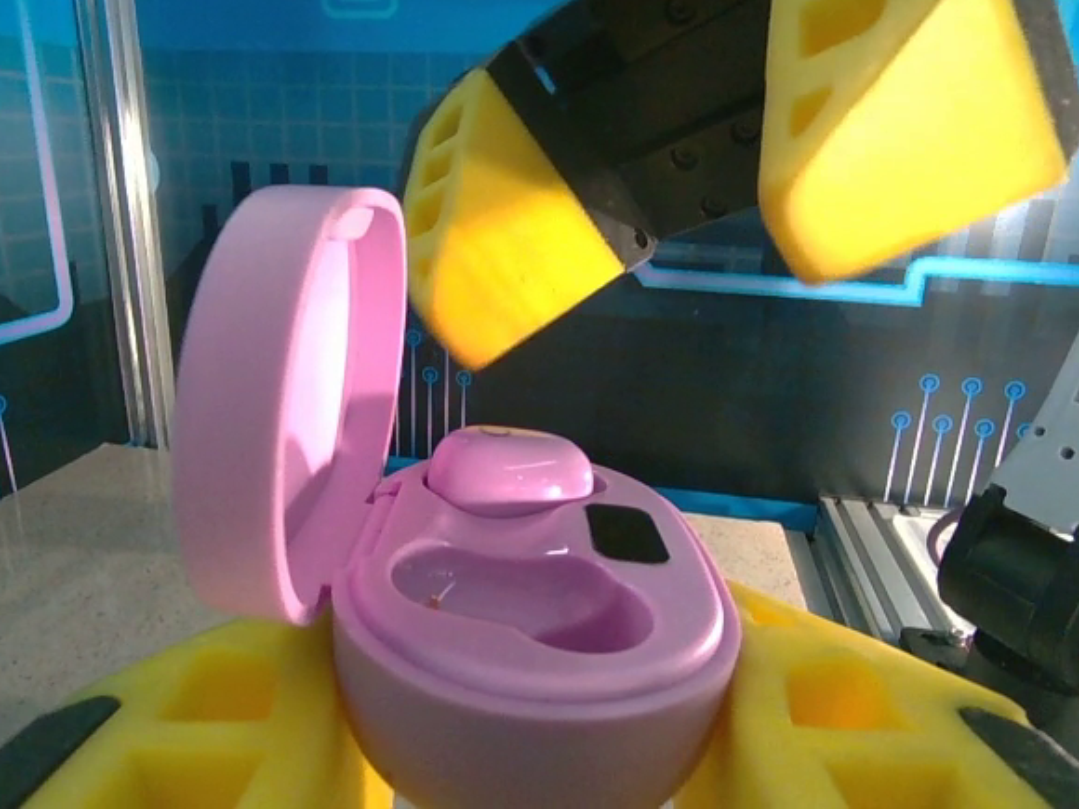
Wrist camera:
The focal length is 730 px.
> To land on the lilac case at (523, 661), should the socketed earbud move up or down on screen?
down
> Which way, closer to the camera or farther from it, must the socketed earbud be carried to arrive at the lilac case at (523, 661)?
closer
